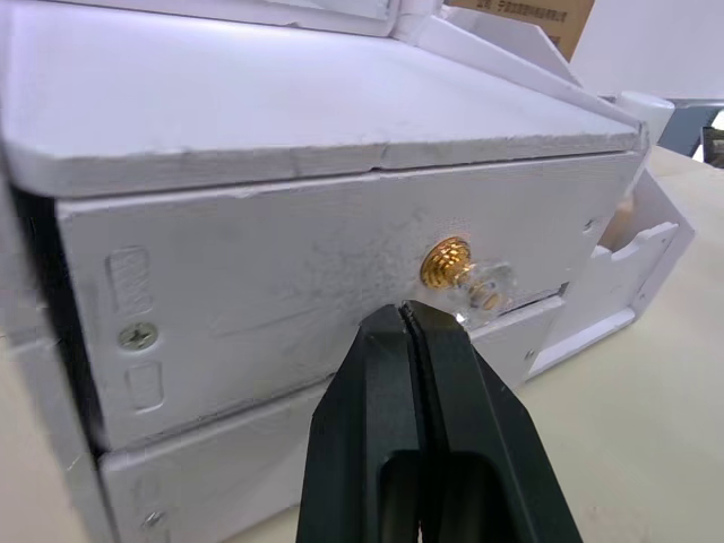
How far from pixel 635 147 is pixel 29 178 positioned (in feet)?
0.472

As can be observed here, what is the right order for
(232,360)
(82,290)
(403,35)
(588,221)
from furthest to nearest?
(403,35) → (588,221) → (232,360) → (82,290)

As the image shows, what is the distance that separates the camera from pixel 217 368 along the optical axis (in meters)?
0.083

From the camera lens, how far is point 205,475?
100 millimetres

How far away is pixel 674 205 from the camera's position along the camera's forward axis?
22.8cm

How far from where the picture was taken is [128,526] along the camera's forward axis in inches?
3.71

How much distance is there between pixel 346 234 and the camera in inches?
3.14

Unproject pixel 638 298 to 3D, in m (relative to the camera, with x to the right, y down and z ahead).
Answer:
(0.155, 0.017, 0.248)

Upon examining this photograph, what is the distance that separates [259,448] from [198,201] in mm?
67

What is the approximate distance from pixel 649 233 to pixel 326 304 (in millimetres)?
194

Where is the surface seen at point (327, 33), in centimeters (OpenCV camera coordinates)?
(-1.5, -9.4, 17.7)

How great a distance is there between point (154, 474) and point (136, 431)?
14mm

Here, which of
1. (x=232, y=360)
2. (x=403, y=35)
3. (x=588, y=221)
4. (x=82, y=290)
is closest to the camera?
(x=82, y=290)

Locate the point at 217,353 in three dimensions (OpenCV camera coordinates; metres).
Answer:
(-0.027, 0.015, 0.081)

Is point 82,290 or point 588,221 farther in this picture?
point 588,221

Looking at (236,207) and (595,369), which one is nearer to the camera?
(236,207)

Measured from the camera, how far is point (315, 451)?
64 mm

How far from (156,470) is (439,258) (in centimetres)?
7.3

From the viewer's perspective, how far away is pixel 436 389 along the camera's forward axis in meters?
0.067

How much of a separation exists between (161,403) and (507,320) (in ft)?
0.341

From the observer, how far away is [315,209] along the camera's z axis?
7.3 centimetres

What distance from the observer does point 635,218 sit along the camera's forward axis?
0.240m

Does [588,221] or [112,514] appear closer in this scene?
[112,514]
